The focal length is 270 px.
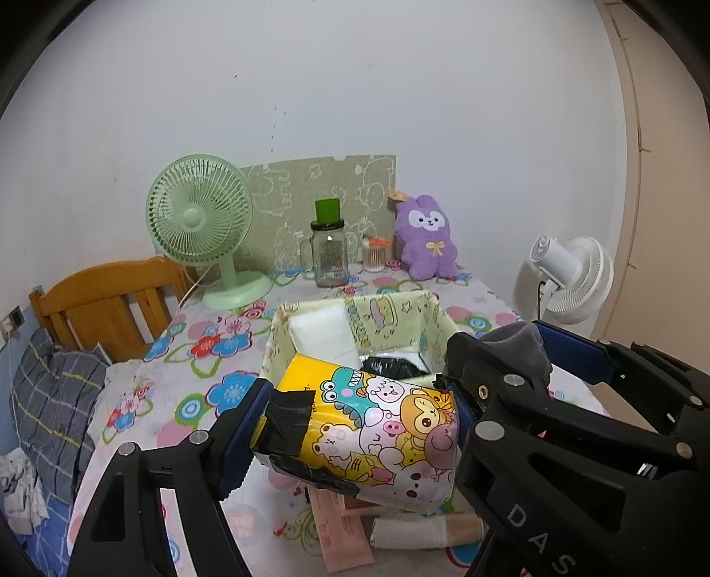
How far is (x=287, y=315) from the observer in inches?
12.54

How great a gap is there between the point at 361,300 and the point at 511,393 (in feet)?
0.884

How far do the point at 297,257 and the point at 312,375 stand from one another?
0.620 meters

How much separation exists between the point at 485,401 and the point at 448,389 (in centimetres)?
2.3

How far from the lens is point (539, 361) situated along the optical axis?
92 millimetres

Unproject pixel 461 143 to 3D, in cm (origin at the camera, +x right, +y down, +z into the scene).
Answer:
(27.4, -44.1, 58.7)

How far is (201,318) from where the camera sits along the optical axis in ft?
1.647

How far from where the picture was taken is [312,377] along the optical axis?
10.6 centimetres

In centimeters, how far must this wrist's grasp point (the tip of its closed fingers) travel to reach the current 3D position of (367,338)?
22.1

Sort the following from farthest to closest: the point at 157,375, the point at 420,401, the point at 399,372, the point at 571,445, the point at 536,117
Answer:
the point at 536,117, the point at 157,375, the point at 399,372, the point at 420,401, the point at 571,445

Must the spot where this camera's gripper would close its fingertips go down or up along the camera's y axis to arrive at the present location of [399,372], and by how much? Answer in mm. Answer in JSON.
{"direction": "down", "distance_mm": 31}

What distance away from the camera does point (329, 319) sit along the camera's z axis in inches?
12.16

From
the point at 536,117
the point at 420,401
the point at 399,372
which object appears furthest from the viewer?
the point at 536,117

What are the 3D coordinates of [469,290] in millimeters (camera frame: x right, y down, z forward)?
(239, -43, 552)

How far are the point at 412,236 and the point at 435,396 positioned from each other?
0.538 meters

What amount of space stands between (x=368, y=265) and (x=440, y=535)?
1.898ft

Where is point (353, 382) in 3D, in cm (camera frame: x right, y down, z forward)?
(-0.2, 2.9, 10.5)

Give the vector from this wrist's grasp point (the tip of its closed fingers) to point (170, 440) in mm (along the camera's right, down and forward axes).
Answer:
(-229, 125, 118)

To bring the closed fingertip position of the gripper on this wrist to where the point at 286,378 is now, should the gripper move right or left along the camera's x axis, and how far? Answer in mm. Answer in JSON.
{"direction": "left", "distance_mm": 29}

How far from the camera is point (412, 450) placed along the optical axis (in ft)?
0.283

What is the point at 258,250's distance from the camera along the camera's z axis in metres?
0.663

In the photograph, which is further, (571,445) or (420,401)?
(420,401)

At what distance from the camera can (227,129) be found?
495 millimetres

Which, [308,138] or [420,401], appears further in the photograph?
[308,138]

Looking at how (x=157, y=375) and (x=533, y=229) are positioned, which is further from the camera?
(x=533, y=229)

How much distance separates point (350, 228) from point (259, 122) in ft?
1.183

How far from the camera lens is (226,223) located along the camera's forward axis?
1.379 feet
